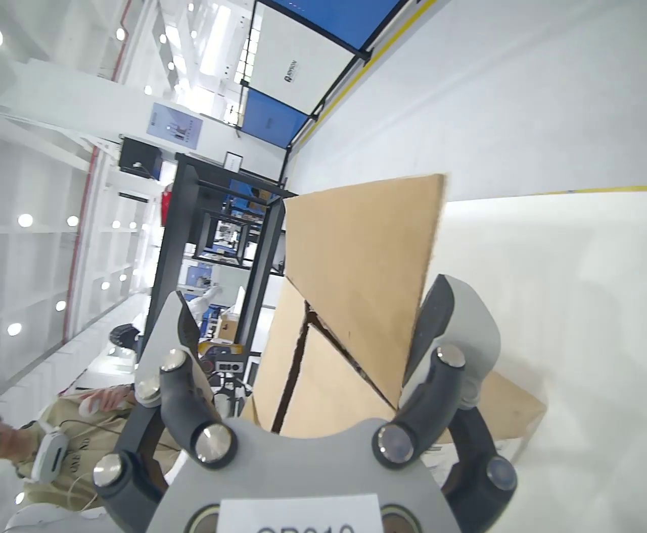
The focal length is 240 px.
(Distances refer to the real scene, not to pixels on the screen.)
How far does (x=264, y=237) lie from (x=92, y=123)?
363.1 cm

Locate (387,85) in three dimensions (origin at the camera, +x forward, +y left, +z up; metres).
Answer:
(1.866, -0.582, 1.468)

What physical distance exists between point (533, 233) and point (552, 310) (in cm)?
7.2

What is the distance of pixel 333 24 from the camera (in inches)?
81.28

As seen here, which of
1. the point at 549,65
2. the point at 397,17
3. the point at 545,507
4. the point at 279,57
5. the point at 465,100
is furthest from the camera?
the point at 279,57

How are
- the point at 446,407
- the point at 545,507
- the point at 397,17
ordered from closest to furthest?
the point at 446,407
the point at 545,507
the point at 397,17

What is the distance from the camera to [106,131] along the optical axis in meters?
2.976

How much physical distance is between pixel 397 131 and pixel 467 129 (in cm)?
63.7

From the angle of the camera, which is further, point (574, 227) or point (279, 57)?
point (279, 57)

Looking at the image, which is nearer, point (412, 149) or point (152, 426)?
point (152, 426)

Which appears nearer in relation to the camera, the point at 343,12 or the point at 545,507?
the point at 545,507

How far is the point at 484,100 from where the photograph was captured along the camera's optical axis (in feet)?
3.312

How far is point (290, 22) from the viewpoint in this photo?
7.127 feet

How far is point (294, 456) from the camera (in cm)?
5.6

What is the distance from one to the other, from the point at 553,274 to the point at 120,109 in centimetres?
439.0

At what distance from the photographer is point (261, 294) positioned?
0.868 metres

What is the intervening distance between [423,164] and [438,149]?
0.362 ft

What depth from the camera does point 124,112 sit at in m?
2.972

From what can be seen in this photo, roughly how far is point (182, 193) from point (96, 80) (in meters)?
3.779

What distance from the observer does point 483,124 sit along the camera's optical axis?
0.997m

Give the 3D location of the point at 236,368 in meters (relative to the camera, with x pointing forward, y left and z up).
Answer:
(0.545, 0.175, -0.225)

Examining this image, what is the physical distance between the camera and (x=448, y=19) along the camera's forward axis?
1.332m

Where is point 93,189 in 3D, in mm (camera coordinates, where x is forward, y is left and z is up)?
(4279, 4061, 1467)
